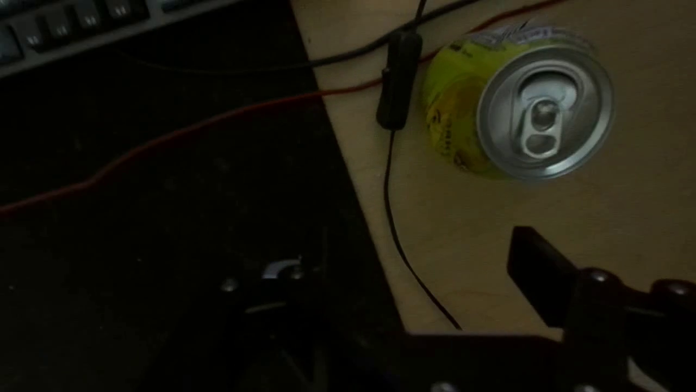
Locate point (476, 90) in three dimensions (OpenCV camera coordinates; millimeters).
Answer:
(54, -45, 166)

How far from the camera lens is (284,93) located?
0.901 ft

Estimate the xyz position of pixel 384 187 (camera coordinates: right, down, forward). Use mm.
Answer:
(27, -8, 294)

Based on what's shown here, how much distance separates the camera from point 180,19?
234 millimetres

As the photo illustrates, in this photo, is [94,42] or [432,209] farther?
[432,209]

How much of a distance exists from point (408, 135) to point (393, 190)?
0.139 ft

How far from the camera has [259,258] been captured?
0.322 metres

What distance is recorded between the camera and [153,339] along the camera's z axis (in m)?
0.349

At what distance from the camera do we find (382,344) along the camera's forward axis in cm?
8.3

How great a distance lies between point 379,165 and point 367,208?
0.035 meters

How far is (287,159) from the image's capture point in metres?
0.292

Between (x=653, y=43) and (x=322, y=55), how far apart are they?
0.213 meters

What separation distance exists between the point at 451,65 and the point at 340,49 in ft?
0.286

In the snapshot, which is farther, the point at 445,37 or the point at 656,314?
the point at 445,37

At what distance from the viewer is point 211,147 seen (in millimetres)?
290

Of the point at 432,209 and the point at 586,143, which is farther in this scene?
the point at 432,209

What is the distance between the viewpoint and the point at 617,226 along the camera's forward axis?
300mm
